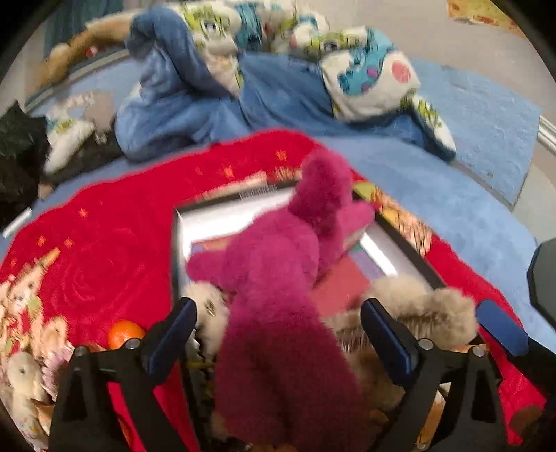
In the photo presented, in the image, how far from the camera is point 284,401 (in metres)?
0.062

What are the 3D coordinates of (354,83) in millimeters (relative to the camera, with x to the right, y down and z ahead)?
(235, -475, 496)

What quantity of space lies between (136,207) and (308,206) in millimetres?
320

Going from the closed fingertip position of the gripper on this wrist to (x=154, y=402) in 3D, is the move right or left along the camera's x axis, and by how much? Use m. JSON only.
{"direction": "left", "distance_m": 0.038}

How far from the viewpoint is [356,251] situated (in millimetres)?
207

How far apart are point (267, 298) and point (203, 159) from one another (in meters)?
0.419

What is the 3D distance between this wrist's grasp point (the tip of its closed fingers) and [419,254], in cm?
13.3

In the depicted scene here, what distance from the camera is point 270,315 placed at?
0.078 metres

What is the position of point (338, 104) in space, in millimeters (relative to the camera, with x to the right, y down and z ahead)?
(193, -431, 567)

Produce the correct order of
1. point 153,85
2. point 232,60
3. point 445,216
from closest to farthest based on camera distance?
point 445,216, point 153,85, point 232,60

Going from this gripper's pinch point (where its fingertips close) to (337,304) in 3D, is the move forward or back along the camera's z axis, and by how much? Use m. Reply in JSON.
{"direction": "forward", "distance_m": 0.035}

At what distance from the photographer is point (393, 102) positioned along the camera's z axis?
51.0 centimetres

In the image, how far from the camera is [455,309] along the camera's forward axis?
6.8 centimetres

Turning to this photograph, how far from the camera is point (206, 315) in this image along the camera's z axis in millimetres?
133

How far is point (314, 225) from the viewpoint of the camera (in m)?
0.119

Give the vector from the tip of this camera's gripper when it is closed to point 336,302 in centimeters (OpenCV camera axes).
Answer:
(4.9, 1.8, 3.6)

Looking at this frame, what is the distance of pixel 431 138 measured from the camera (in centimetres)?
54.2

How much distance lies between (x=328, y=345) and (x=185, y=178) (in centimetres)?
38.2

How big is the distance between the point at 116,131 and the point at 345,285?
0.714m

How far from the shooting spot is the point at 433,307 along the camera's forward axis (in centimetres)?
8.0

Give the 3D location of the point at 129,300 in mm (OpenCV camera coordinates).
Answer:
(-156, 65, 177)

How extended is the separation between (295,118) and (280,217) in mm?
577

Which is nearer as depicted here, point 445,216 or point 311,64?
point 445,216

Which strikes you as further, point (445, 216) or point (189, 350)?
point (445, 216)

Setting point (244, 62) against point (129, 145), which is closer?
point (129, 145)

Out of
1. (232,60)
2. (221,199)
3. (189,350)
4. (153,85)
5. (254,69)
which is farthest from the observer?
(254,69)

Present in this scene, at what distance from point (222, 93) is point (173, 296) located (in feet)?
2.001
